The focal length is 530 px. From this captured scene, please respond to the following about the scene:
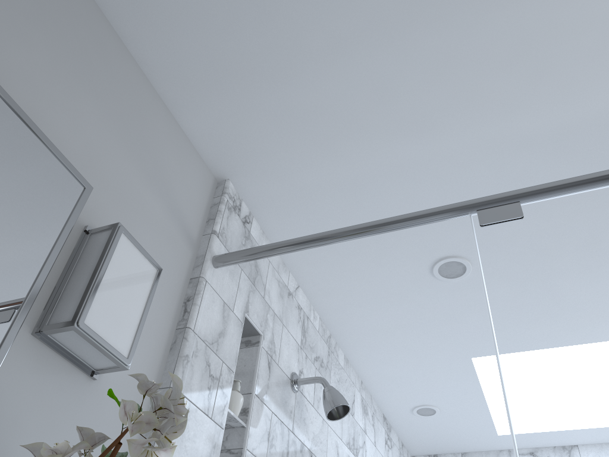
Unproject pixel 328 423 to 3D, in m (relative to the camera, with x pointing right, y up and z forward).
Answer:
(0.24, -1.92, 5.17)

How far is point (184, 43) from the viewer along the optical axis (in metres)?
1.38

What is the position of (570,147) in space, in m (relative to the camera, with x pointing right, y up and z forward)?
(0.77, 0.23, 1.52)

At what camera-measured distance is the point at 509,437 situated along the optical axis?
17.8ft

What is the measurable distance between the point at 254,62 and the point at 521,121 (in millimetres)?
755

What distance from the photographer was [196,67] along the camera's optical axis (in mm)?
1428

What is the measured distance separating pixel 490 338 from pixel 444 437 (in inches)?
48.7

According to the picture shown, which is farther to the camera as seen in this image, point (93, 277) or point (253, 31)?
point (253, 31)

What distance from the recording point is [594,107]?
142 cm

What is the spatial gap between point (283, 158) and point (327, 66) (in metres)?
0.34

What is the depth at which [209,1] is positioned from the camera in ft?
4.24

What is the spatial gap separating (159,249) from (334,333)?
15.6ft

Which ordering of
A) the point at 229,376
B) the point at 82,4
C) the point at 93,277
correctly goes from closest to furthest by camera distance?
the point at 93,277 → the point at 82,4 → the point at 229,376

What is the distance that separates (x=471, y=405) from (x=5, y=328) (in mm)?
5381

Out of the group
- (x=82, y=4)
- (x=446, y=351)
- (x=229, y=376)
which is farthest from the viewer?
(x=446, y=351)

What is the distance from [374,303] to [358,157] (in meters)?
4.36

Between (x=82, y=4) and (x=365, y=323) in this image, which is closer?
(x=82, y=4)

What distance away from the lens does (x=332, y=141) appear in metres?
1.57

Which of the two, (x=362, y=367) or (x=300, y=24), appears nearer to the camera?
(x=300, y=24)

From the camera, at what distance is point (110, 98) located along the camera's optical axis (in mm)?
1291

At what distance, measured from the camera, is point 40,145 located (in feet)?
3.33

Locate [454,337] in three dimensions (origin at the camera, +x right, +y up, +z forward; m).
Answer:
(1.56, -1.13, 5.47)

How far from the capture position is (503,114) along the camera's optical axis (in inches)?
57.5
